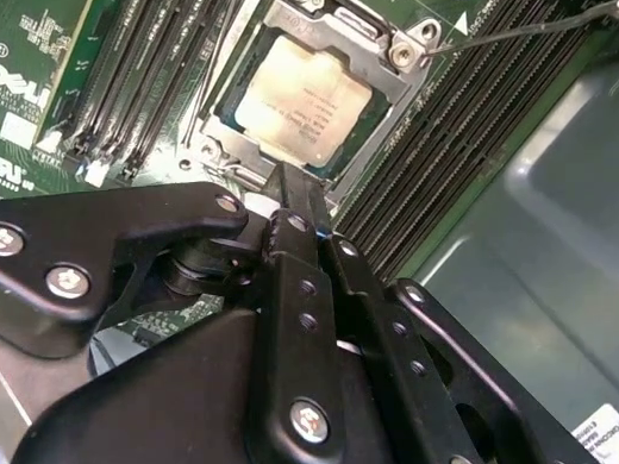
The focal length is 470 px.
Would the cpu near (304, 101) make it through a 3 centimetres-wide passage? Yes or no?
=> No
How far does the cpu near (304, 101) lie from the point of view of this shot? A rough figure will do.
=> 0.18 metres
